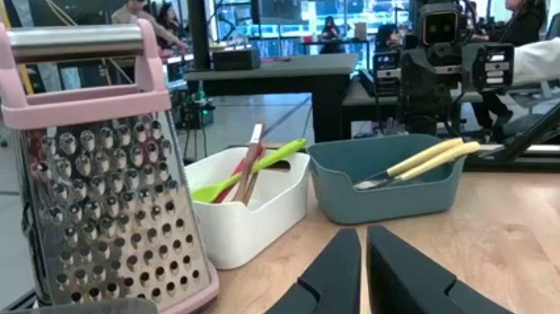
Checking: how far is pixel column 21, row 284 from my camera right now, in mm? Somewhere near 2090 millimetres.
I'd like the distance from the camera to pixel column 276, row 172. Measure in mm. Its depth is about 615 millimetres.
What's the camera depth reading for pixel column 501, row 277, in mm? 404 millimetres or so.
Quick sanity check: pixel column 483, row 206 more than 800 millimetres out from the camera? no
